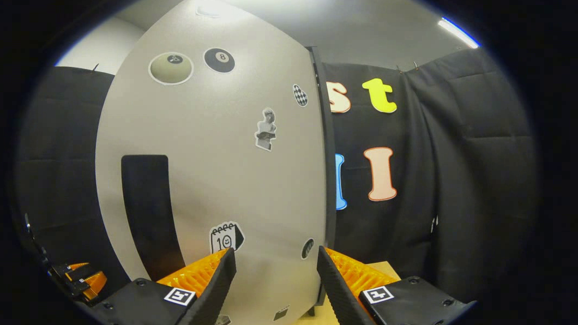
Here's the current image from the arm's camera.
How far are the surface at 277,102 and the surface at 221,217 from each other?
~17.8 centimeters
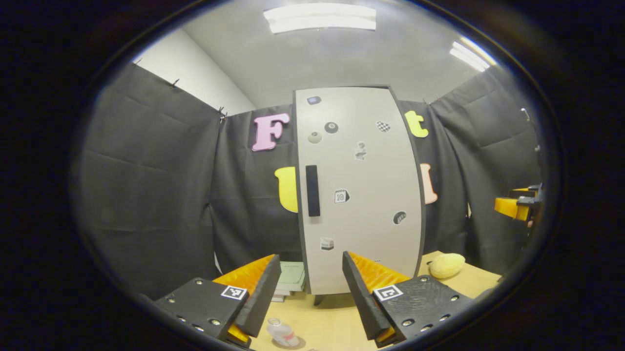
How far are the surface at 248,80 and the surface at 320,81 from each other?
~120.8 centimeters
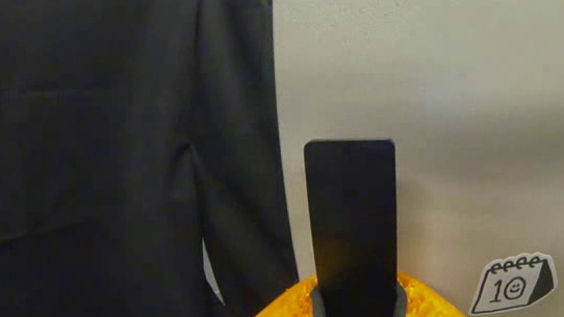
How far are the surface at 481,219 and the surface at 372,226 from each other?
~5.9 centimeters
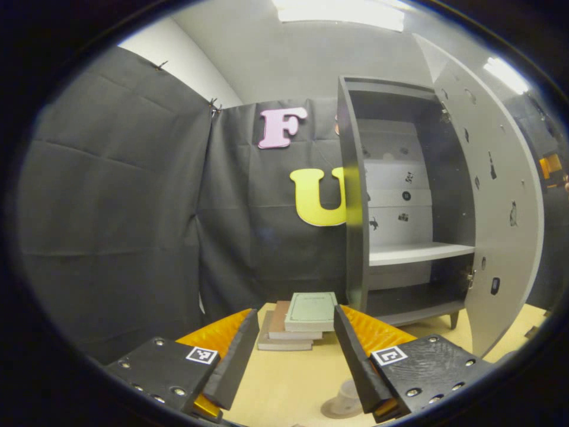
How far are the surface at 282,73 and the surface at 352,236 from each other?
~252.9 centimeters
